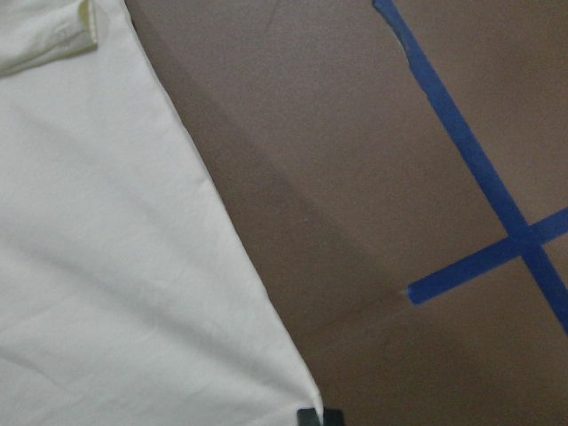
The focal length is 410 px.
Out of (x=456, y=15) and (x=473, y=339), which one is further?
(x=456, y=15)

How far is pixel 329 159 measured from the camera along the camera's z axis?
0.210 meters

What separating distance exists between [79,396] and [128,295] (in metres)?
0.058

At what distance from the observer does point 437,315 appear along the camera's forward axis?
0.192 m

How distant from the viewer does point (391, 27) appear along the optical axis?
0.213m

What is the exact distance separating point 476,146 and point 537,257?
59 mm

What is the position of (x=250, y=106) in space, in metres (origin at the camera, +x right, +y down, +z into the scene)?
(-0.019, -0.057, 0.221)

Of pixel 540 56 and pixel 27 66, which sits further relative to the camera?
pixel 27 66

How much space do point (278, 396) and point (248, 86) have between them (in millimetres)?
156

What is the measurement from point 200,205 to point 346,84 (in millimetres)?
99

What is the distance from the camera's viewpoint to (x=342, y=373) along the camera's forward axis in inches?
7.71

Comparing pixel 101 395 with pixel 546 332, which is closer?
pixel 546 332

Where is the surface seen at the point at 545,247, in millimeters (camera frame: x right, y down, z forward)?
(119, 16, 188)

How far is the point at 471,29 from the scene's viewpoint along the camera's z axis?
0.675 feet

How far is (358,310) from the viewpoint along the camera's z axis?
19.8 cm

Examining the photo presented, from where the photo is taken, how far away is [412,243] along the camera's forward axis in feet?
0.650

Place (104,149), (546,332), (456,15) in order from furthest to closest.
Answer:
(104,149) → (456,15) → (546,332)

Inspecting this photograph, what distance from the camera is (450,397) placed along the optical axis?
0.186 meters

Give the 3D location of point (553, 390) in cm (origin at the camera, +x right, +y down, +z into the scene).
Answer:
(11.8, 7.9, 18.0)

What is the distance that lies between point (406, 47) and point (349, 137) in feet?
0.179

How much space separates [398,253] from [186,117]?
13.4cm

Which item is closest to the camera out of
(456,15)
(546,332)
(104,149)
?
(546,332)

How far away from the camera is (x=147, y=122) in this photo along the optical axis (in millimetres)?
228
